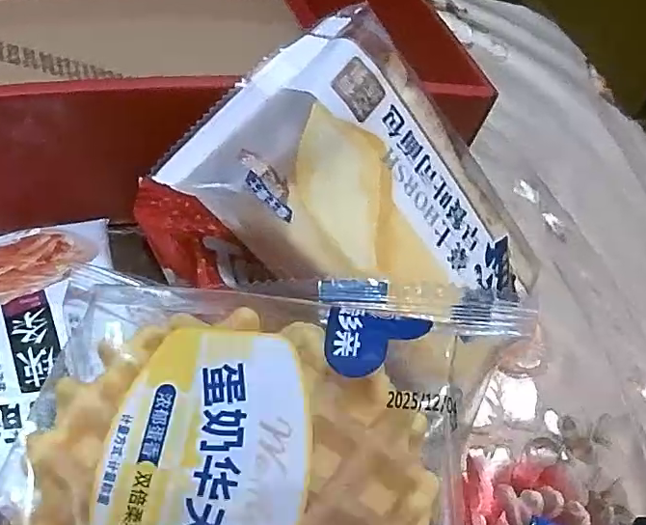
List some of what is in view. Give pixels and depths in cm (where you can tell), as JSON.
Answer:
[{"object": "white packet", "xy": [13, 323], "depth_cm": 19.5}, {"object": "bread packet", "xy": [378, 179], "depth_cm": 22.7}, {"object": "empty red box", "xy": [41, 151], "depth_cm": 21.9}, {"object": "clear waffle packet", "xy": [245, 478]}]

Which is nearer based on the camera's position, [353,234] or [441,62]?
[353,234]

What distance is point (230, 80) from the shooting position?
9.02 inches

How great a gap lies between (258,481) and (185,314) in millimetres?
40

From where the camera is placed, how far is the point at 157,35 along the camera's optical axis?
348 millimetres

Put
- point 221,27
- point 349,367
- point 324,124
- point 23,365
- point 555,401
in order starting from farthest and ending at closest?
point 221,27
point 555,401
point 324,124
point 23,365
point 349,367

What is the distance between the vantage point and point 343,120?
8.61 inches

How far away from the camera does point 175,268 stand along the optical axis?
0.233m

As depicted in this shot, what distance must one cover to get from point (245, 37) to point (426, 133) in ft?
0.541

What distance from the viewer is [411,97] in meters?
0.237

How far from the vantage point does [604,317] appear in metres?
0.323

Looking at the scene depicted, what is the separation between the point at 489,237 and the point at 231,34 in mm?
187

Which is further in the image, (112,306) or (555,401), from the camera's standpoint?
(555,401)

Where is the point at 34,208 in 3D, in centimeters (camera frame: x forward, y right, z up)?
(23.8, -10.0, 2.1)

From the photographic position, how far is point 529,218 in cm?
34.7

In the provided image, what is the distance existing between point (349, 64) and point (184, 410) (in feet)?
0.453

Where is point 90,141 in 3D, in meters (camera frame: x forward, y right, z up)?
(0.224, -0.075, 0.041)

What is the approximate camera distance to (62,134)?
0.217 m
